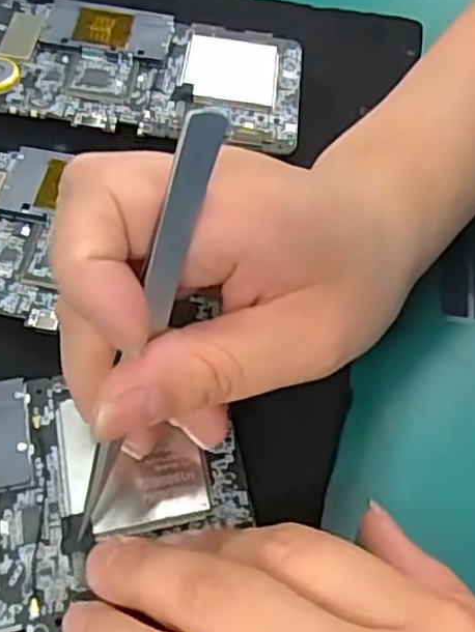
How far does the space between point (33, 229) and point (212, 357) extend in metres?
0.12

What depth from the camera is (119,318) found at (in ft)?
0.50

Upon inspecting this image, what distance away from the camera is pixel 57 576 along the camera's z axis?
0.20 m

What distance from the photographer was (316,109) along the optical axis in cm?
30.5

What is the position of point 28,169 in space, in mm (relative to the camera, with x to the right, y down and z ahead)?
(-81, -57, 265)

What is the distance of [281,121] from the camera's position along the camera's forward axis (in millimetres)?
295

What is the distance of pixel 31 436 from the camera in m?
0.22

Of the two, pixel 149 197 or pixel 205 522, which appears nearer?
pixel 149 197

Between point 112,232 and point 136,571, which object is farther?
point 136,571

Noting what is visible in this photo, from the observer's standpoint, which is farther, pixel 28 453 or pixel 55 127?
pixel 55 127

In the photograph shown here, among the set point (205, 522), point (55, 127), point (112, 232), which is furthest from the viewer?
point (55, 127)

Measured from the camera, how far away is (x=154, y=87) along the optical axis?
29.5 cm

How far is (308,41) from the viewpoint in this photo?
326 mm

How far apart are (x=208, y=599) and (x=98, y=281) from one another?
0.07 meters

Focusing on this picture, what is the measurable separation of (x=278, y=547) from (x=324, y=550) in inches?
0.42

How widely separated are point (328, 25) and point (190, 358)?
0.770 ft

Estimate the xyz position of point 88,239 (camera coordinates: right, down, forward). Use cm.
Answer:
(-3.1, -1.6, 14.7)

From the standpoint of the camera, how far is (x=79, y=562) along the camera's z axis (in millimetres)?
205

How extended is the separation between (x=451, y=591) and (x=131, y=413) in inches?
3.85

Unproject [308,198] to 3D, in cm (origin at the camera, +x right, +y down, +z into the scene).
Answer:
(1.7, -2.9, 17.0)

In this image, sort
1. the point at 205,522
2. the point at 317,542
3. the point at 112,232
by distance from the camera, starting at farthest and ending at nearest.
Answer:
the point at 205,522 > the point at 317,542 > the point at 112,232

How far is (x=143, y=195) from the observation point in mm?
150

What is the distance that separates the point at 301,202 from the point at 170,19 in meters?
0.19
